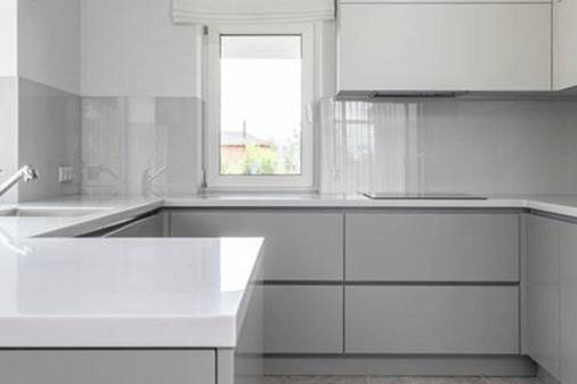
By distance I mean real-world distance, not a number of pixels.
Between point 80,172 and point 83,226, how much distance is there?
71.0 inches

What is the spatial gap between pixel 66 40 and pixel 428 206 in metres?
2.04

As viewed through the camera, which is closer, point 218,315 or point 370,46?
point 218,315

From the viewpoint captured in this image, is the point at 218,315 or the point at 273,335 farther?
the point at 273,335

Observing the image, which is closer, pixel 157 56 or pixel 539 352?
pixel 539 352

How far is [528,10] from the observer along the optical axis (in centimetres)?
321

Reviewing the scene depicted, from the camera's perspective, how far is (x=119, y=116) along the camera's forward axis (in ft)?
11.8

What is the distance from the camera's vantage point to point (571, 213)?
254 centimetres

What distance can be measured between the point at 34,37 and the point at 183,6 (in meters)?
0.91

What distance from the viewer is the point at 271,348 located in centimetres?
311

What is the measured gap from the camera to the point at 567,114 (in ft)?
11.8

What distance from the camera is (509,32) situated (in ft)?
10.6

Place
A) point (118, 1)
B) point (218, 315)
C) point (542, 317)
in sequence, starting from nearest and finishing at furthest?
1. point (218, 315)
2. point (542, 317)
3. point (118, 1)

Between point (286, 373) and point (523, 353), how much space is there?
113cm

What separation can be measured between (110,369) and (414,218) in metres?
2.50

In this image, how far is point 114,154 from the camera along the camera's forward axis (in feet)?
11.8

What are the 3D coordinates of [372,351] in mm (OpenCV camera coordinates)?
(397, 756, 3086)

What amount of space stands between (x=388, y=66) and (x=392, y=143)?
533 mm

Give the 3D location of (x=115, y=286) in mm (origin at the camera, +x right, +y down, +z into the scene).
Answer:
(-224, 122, 836)

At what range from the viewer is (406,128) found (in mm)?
3605

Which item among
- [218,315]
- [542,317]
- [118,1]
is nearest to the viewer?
[218,315]

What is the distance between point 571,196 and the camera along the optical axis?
11.2ft

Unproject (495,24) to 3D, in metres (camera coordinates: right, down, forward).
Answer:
(1.05, -0.85, 3.22)
